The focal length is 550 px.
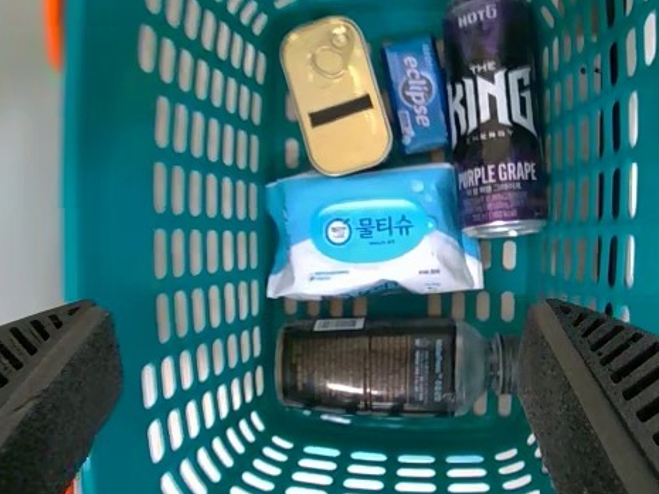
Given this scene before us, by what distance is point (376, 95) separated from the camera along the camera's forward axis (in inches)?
14.35

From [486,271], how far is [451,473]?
0.145 m

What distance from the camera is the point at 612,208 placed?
10.69 inches

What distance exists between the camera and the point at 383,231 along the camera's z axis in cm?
36.9

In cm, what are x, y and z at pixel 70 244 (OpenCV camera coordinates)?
(-10.5, -0.1, 23.0)

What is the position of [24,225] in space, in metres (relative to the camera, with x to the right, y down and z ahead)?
(-0.199, -0.014, 0.371)

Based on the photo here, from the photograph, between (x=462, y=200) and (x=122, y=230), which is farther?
(x=462, y=200)

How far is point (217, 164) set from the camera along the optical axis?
34.6cm

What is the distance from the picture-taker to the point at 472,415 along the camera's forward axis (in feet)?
1.332

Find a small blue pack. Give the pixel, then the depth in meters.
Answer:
(415, 92), 0.385 meters

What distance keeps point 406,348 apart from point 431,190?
4.18 inches

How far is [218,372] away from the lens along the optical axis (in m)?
0.350

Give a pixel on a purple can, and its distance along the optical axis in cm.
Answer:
(493, 108), 33.9 cm

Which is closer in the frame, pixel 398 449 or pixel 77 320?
pixel 77 320

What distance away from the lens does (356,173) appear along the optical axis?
1.238 ft

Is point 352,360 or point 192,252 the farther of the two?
point 352,360

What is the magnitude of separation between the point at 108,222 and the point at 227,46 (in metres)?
0.160

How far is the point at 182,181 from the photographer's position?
0.308 meters

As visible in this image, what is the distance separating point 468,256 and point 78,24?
0.267m
